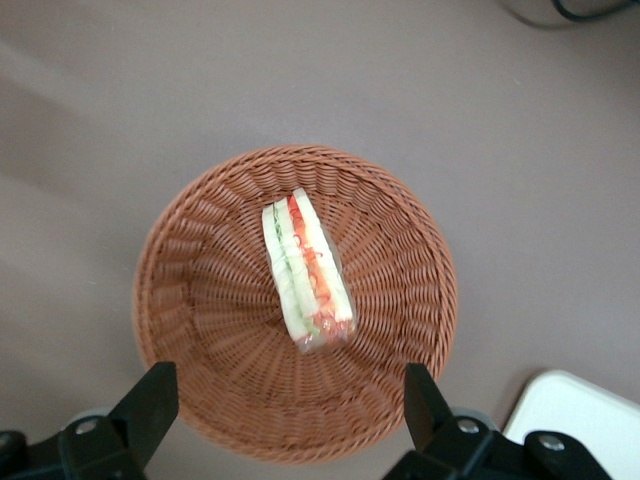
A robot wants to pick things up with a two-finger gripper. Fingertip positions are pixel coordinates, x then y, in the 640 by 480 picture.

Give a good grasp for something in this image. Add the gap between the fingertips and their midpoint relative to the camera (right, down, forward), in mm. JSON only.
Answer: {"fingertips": [[273, 310], [354, 275]], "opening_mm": 69, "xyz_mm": [-7, 37, 303]}

